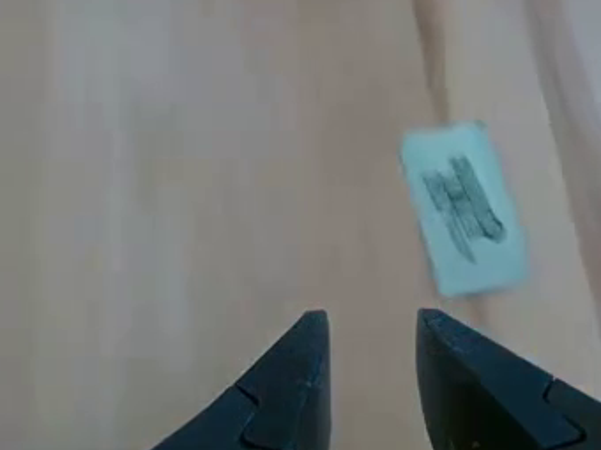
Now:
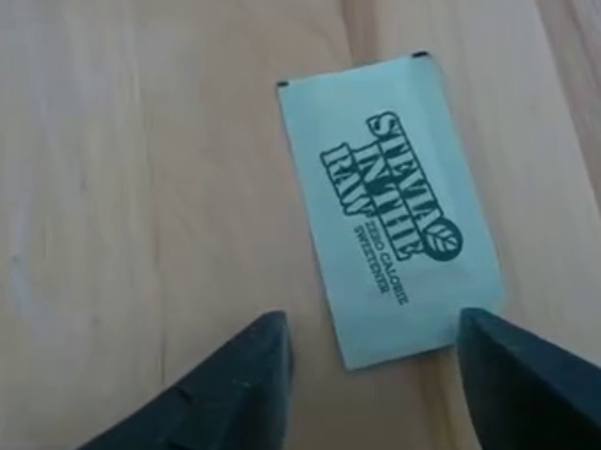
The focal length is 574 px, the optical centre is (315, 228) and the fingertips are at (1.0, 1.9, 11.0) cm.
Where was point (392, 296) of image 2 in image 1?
[467, 259]
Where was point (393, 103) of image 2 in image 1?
[464, 150]
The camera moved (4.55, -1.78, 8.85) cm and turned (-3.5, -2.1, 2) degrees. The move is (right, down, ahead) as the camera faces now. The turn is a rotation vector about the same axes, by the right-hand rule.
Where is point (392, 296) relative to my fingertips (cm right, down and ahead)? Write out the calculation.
Same point in image 1: (467, 259)
Lens distortion: small
Corrected for the turn = (467, 259) rotated by (3.5, 2.1, -2) degrees = (490, 218)
Parallax in x = 490 - 392 = 98 px
Pixels from centre = 490 - 315 = 175 px
Depth = (focal length × move right - pixels from centre × move ahead) / parallax = (574 × 4.55 - 175 × 8.85) / 98 = (2611.7 - 1548.75) / 98 = 1062.95 / 98 = 10.8 cm
Right of the camera = (x - centre x) × depth / focal length = (392 - 315) × 10.8 / 574 = 1.4 cm
Down from the camera = (y - centre y) × depth / focal length = (296 - 228) × 10.8 / 574 = 1.3 cm
From the fingertips = (right, down, depth) - fingertips = (1.4, 1.3, 10.8) - (1.0, 1.9, 11.0) = (0.4, -0.6, -0.2) cm
Would closing now pinch that exact spot? yes
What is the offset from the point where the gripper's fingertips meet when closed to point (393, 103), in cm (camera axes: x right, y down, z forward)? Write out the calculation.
Same point in image 1: (464, 150)
Lens distortion: small
Corrected for the turn = (464, 150) rotated by (3.5, 2.1, -2) degrees = (485, 107)
Parallax in x = 485 - 393 = 92 px
Pixels from centre = 485 - 315 = 170 px
Depth = (focal length × move right - pixels from centre × move ahead) / parallax = (574 × 4.55 - 170 × 8.85) / 92 = (2611.7 - 1504.5) / 92 = 1107.2 / 92 = 12.0 cm
Right of the camera = (x - centre x) × depth / focal length = (393 - 315) × 12.0 / 574 = 1.6 cm
Down from the camera = (y - centre y) × depth / focal length = (103 - 228) × 12.0 / 574 = -2.6 cm
From the fingertips = (right, down, depth) - fingertips = (1.6, -2.6, 12.0) - (1.0, 1.9, 11.0) = (0.6, -4.5, 1.0) cm
Would closing now pinch that exact spot? no
